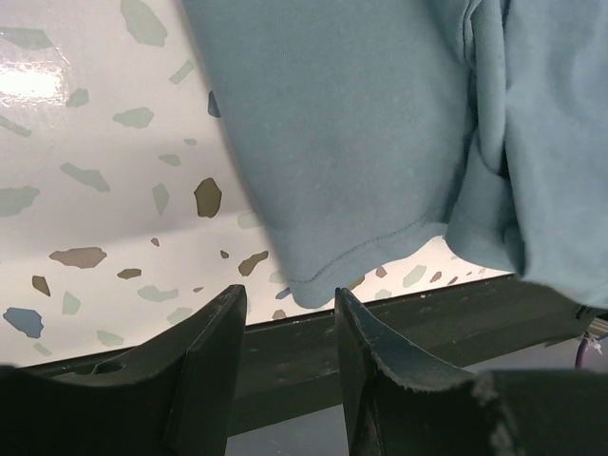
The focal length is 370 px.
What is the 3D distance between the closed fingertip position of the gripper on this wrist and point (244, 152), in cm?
6.4

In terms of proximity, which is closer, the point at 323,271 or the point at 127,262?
the point at 127,262

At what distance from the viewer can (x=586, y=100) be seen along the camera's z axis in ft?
0.655

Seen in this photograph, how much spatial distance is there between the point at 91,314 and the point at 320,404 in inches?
7.54

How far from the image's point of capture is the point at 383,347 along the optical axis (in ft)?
0.277

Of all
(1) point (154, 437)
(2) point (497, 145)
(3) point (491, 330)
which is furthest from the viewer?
(3) point (491, 330)

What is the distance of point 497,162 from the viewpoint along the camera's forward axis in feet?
0.610

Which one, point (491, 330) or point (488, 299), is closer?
point (488, 299)

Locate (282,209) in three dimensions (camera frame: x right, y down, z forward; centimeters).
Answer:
(-1.4, -1.1, 18.3)

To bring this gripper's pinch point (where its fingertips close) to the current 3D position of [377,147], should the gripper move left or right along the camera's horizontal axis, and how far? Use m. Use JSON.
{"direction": "right", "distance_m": 0.042}

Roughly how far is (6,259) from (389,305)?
0.220 meters

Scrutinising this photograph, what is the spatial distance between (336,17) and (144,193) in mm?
107

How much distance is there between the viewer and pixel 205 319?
0.335ft

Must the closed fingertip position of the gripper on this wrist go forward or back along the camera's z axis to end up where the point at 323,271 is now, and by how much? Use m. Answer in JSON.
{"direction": "forward", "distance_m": 0.062}

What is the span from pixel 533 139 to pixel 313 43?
11.9 cm

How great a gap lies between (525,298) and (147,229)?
32.5cm

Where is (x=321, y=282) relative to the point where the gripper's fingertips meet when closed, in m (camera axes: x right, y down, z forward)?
(0.015, 0.005, 0.065)

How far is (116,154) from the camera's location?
0.472 feet

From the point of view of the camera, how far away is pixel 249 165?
16.7 centimetres

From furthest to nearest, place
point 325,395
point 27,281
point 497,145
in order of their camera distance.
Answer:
point 325,395, point 497,145, point 27,281

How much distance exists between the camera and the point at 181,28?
0.129 m

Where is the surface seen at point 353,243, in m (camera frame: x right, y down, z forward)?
(0.025, 0.007, 0.211)

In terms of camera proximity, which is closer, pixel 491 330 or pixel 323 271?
pixel 323 271

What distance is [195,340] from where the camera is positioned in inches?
3.45

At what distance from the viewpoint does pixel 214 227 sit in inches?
7.03

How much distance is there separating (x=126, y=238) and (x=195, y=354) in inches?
4.16

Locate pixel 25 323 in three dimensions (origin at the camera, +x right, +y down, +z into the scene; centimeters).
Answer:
(-13.2, 4.3, 17.0)
